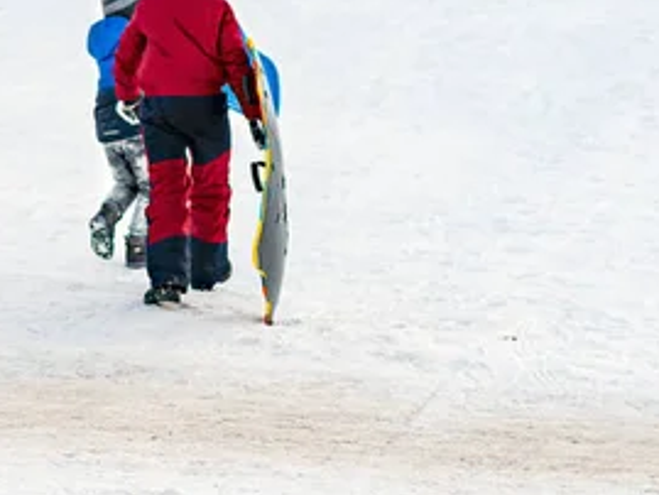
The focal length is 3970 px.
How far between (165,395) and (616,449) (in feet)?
8.14

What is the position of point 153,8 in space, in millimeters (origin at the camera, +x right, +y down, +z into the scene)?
(-884, -1197, 19873)

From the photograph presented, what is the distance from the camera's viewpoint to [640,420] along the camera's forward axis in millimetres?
16542

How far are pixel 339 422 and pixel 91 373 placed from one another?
87.0 inches

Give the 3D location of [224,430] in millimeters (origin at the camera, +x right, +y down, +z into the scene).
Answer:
(-414, 717, 15610)

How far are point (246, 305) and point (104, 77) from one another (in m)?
2.07

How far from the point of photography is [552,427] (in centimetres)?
1615

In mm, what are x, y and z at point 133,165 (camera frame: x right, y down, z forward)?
(-1129, -473, 22856)

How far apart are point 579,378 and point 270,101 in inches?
108

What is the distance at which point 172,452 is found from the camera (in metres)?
14.7

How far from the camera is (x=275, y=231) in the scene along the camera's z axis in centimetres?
1992

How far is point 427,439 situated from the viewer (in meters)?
15.5

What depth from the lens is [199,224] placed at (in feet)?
66.8

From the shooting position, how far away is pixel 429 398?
17.2 meters

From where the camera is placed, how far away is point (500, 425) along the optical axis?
1619 cm

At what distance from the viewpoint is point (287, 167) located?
28.3m
